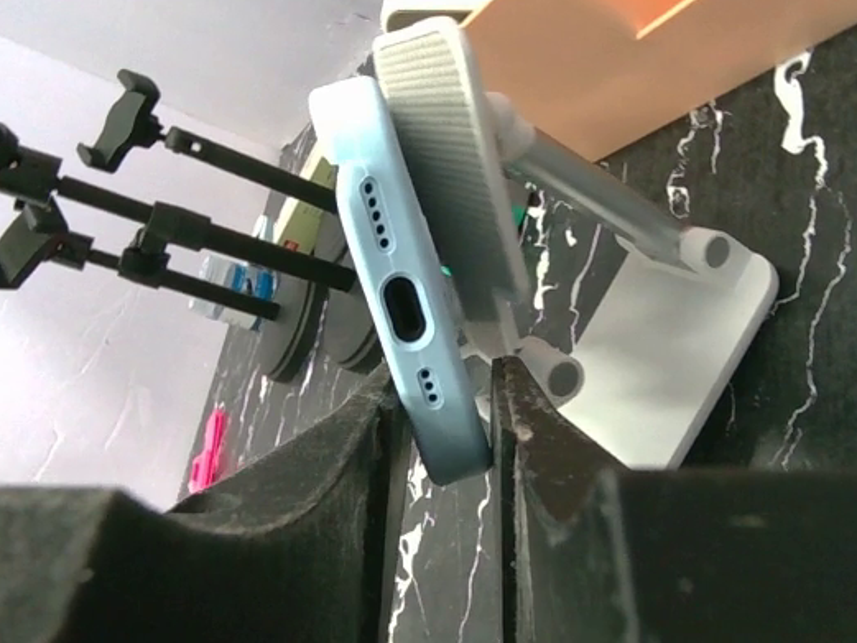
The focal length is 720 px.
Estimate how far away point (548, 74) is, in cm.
26.0
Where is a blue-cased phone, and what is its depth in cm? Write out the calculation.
Pixel: (380, 212)
Opposite edges: (337, 82), (467, 474)
Apparent span = sqrt((467 - 337)^2 + (474 - 82)^2) = 413 px
Real span: about 7.1 cm
Distance from the camera = focal length * real span / apparent span = 720 * 7.1 / 413 = 12.4 cm
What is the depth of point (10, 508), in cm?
3.3
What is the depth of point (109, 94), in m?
0.939
